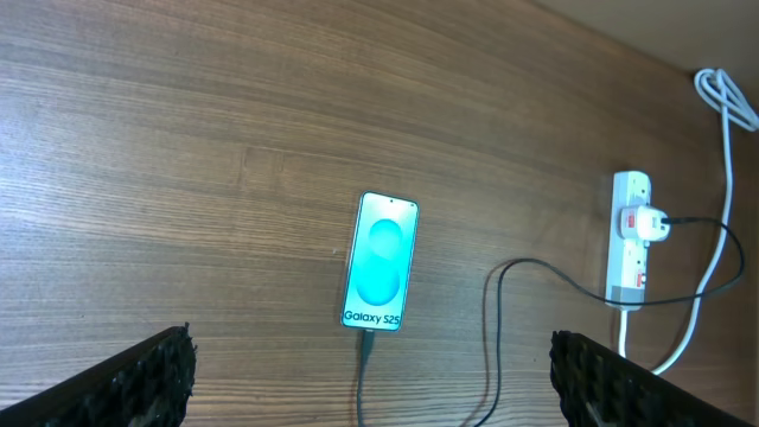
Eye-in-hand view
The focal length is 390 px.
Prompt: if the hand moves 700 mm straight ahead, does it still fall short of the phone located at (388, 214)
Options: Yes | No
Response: No

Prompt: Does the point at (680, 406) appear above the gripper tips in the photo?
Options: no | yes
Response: no

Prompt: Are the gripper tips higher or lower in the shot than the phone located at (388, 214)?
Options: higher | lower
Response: lower

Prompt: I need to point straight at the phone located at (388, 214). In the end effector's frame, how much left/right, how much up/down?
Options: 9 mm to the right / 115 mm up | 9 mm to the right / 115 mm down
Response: 9 mm to the right / 115 mm down

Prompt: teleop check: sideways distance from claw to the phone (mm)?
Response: 9 mm to the right.

